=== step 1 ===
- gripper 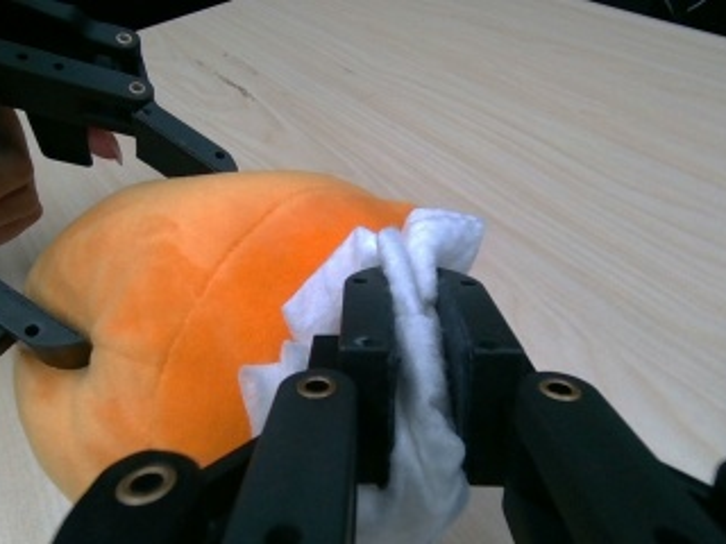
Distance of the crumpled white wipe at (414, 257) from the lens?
0.110 m
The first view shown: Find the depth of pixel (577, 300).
0.230 m
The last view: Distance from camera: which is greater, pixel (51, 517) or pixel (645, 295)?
pixel (645, 295)
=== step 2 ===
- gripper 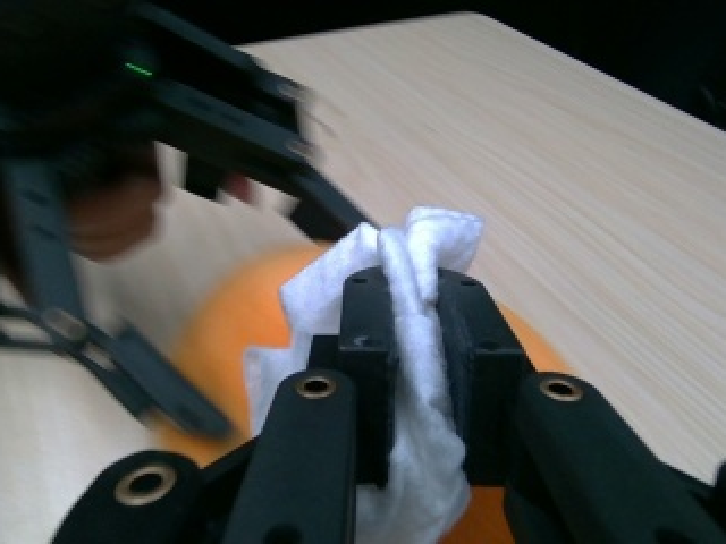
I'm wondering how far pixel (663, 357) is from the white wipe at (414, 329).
0.233 m
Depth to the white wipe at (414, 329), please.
0.091 m
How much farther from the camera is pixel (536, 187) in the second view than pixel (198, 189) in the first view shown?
0.248 m
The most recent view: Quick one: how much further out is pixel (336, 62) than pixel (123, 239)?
0.295 m
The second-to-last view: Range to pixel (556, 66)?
0.387 m
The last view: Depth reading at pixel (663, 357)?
0.264 m
